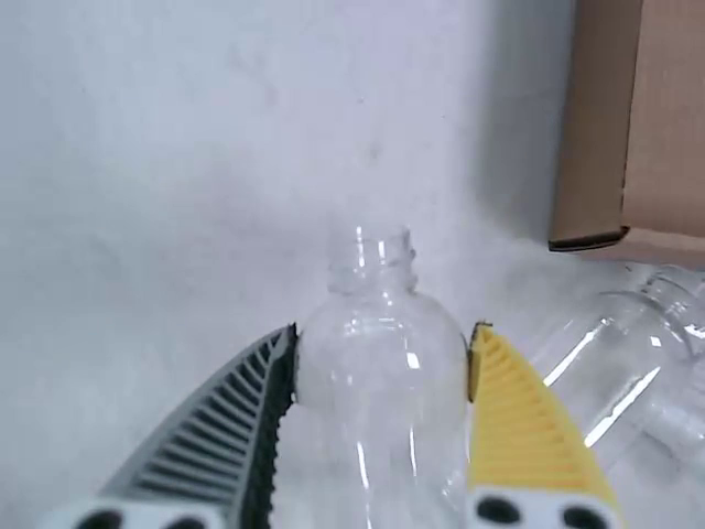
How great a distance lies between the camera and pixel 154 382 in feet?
0.647

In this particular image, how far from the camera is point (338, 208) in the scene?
19.9 centimetres

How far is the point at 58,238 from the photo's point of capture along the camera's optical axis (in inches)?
7.91

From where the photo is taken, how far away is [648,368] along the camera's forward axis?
19.2cm

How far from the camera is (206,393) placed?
9.8cm

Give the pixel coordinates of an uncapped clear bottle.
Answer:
(380, 414)

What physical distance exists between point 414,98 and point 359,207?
5.0cm

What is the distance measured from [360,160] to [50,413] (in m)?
0.159

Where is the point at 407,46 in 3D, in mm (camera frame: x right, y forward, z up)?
(22, 203, 90)

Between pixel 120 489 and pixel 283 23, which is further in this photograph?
pixel 283 23

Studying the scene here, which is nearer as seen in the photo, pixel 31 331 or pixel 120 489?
pixel 120 489

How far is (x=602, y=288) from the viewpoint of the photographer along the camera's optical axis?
195mm

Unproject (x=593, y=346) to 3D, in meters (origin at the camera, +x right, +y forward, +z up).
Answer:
(0.094, 0.194, -0.030)

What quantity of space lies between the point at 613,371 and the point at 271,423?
15.0cm

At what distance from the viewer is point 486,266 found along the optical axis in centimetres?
19.6

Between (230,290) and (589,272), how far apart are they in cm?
14.1

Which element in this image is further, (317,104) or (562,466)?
(317,104)

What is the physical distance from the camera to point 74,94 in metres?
0.205

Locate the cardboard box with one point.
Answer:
[638, 121]
